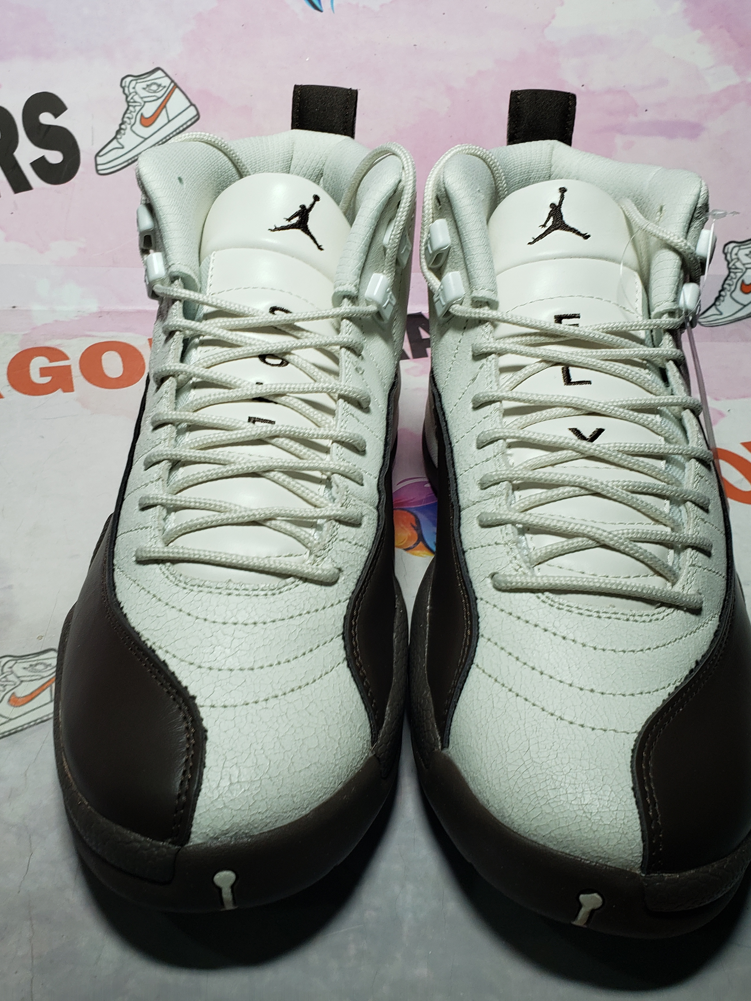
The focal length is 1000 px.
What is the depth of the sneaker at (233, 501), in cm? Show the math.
Edges: (295, 92), (279, 895)
Actual size across the view ≈ 28.4 cm
Size in pixels = √((295 - 279)² + (895 - 92)²) = 803 px
Depth = focal length · actual size / size in pixels = 1000 · 28.4 / 803 = 35.4 cm
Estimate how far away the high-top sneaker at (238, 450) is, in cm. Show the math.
Edges: (295, 92), (279, 900)
Actual size across the view ≈ 28.5 cm
Size in pixels = √((295 - 279)² + (900 - 92)²) = 808 px
Depth = focal length · actual size / size in pixels = 1000 · 28.5 / 808 = 35.3 cm
